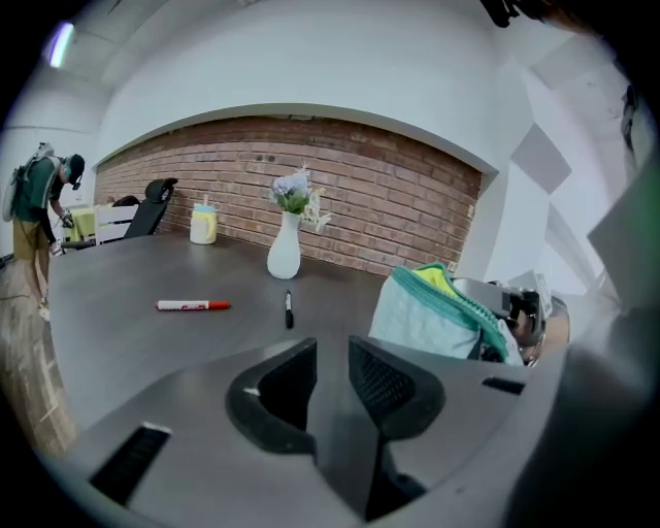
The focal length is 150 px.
Q: Based on this photo, what's the distance between the point at (365, 368) and the point at (341, 343)? I need it in inches. A rough figure will do.
A: 9 inches
Q: farther from camera: the point at (323, 299) than the point at (366, 140)? Reply YES or NO.
A: NO
Q: How far is the point at (323, 299) away from the point at (366, 140)? I need it in inches. A rough figure will do.
A: 28 inches
Q: How far is the point at (231, 209) beyond the point at (341, 343) as seen from the camera? I need it in inches. A rough figure will do.
A: 18 inches
Q: Estimate the camera's range to the point at (458, 169). I need it in inches. A rough figure will do.
A: 23 inches
Q: Farther one, the point at (465, 241) or the point at (365, 368)?
A: the point at (465, 241)
Q: Between the point at (231, 209) and the point at (458, 169), what's the distance? I need it in inches. A rough figure will do.
A: 48 inches
